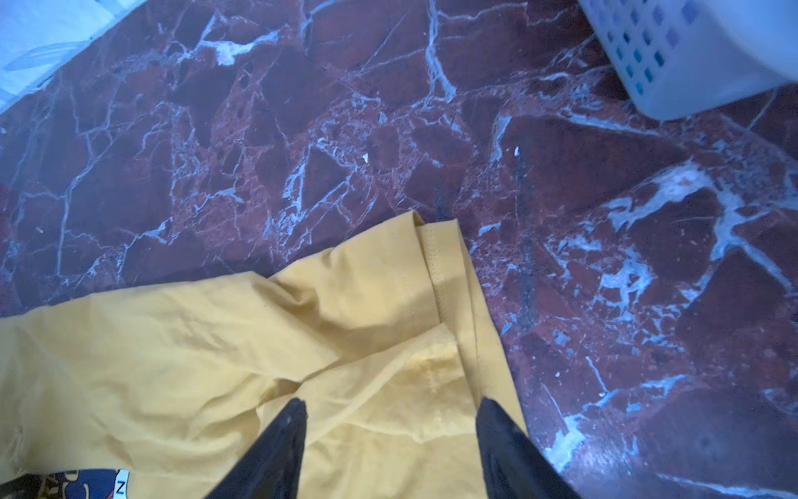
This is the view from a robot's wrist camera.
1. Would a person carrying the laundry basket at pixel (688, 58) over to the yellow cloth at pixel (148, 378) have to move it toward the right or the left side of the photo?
left
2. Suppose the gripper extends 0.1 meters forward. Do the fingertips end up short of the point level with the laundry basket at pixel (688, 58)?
No
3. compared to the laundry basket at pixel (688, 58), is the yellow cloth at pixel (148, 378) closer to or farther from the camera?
farther
